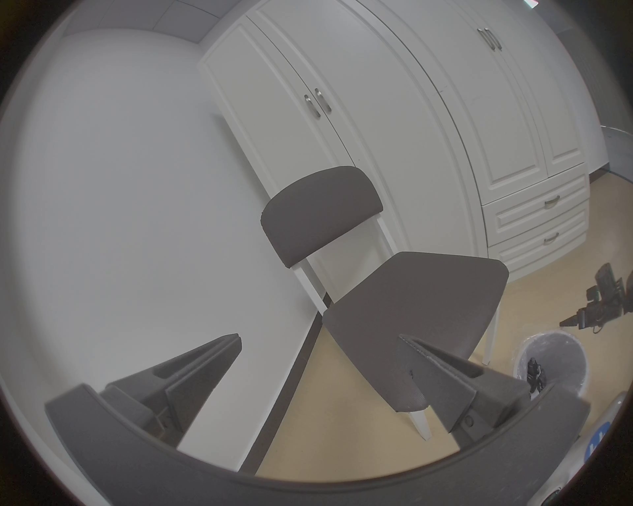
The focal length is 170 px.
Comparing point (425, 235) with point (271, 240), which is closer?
point (271, 240)

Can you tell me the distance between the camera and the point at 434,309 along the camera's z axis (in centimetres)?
28.9

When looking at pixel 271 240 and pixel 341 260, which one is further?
pixel 341 260

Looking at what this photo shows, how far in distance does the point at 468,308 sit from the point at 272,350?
2.536 ft

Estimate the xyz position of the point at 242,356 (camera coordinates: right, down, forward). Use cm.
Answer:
(-29.3, 41.6, 58.4)

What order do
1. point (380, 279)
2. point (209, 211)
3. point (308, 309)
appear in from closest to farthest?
1. point (380, 279)
2. point (209, 211)
3. point (308, 309)

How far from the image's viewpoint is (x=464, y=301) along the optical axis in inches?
10.12

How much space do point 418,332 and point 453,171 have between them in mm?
567

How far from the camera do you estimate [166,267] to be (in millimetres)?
473

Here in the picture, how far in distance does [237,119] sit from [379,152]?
2.122 feet

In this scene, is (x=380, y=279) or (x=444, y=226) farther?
(x=444, y=226)

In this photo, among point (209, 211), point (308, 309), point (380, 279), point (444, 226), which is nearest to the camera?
point (380, 279)

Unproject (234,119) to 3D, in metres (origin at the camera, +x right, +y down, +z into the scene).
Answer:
(-0.376, -0.619, 0.618)

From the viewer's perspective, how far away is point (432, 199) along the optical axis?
1.771ft

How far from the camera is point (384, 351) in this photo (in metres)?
0.275

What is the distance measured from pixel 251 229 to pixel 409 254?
0.761 meters

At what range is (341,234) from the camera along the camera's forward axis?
1.663 feet

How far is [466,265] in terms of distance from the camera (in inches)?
12.89

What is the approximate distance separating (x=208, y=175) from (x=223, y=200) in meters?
0.152

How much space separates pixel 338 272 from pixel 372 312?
433mm

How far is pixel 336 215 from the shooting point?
19.47 inches

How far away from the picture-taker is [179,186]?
584 mm

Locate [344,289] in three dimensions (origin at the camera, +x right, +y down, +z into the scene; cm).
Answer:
(14.5, 18.3, 85.2)
